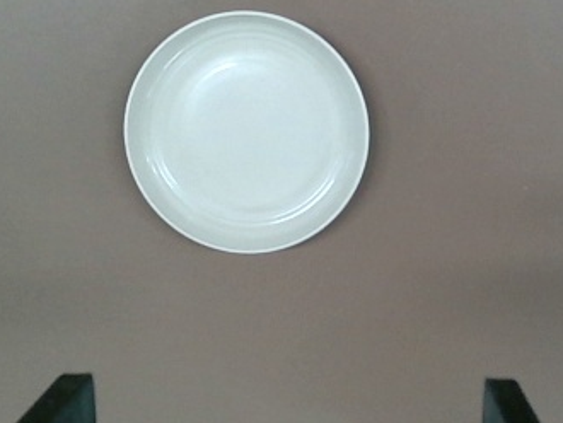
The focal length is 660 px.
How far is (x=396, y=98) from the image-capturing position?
1.771ft

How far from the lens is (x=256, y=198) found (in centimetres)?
56.8

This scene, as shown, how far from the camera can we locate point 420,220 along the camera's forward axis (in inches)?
22.18

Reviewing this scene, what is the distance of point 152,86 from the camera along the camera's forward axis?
540 mm

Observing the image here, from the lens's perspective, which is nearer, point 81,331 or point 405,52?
point 405,52

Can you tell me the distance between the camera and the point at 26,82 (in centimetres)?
56.5

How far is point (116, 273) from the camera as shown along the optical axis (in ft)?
1.975

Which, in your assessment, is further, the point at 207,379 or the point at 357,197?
the point at 207,379

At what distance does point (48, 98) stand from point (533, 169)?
1.359 feet

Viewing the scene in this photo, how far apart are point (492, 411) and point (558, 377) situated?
0.505 metres

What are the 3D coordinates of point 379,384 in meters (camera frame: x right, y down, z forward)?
(0.089, 0.155, 0.604)

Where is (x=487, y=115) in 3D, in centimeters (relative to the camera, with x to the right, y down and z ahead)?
(17.3, -8.1, 53.7)

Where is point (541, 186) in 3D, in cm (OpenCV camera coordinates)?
(22.2, -2.1, 54.7)

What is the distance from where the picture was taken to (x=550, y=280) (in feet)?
1.858

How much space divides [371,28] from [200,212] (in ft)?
0.691

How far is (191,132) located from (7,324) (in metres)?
0.247

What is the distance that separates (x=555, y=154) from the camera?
53.9 cm

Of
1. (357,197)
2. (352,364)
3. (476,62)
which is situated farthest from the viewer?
(352,364)

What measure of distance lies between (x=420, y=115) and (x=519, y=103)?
83mm

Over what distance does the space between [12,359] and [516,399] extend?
22.96 inches

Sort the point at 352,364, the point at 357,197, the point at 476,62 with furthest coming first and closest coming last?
the point at 352,364
the point at 357,197
the point at 476,62

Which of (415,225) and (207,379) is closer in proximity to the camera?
(415,225)

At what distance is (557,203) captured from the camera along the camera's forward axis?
0.549 m
